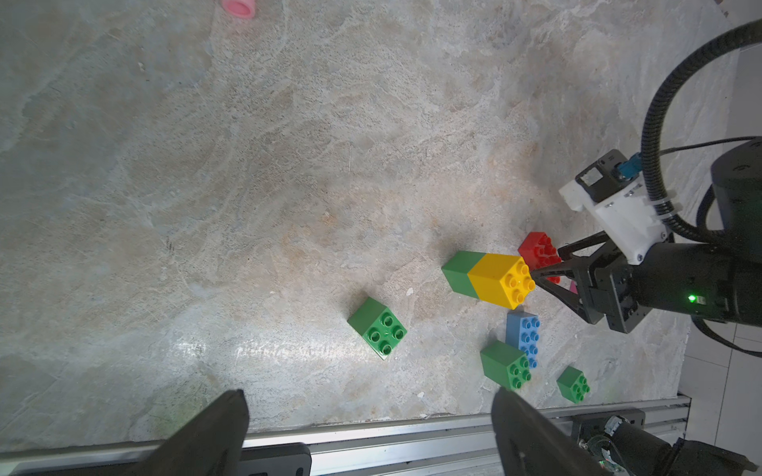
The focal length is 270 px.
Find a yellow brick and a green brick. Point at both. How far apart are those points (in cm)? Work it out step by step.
Yellow brick: pixel (501, 280), depth ≈ 21.7 cm
Green brick: pixel (377, 324), depth ≈ 21.7 cm
Gap in the image plane ≈ 10.7 cm
Depth gap = 21.7 − 21.7 = 0.0 cm
Total distance = √(gap in the image plane² + depth gap²) = √(10.7² + 0.0²) = 10.7 cm
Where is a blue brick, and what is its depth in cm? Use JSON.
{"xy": [522, 323], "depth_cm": 31.5}
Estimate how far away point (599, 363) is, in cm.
42.5
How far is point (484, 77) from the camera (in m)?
0.288
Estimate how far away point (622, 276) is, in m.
0.241
